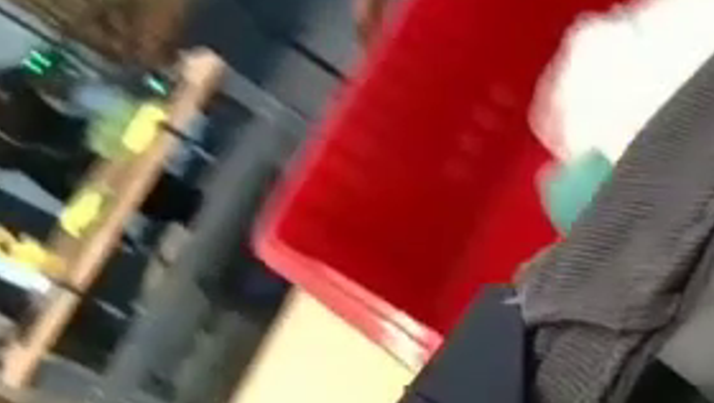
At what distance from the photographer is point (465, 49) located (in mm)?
824

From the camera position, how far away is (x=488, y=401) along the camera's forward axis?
0.231 ft

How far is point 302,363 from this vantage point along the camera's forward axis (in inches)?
47.40

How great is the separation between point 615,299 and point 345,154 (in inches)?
28.76

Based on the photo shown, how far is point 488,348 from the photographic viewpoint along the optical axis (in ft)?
0.269

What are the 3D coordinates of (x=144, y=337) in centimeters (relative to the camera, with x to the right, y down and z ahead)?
(-74.2, 48.1, 304.4)

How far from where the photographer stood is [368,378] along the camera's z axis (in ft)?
3.377

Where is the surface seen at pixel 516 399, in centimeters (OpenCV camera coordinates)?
(1.4, 1.7, 7.2)

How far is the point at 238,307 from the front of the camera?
10.415ft

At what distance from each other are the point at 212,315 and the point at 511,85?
246.5 centimetres

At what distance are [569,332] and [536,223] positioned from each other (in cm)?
72.6

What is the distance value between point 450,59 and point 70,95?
3.006m

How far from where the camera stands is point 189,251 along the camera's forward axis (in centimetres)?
311.0

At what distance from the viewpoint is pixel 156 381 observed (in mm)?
3064

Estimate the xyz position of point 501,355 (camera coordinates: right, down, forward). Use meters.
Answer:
(0.014, 0.015, 0.081)

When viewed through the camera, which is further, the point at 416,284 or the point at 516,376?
the point at 416,284

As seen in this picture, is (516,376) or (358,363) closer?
(516,376)

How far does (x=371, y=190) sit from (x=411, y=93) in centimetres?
10.4

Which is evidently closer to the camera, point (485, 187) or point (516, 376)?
point (516, 376)

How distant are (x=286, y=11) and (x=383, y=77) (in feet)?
9.690

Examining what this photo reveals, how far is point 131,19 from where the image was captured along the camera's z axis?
3.638 meters
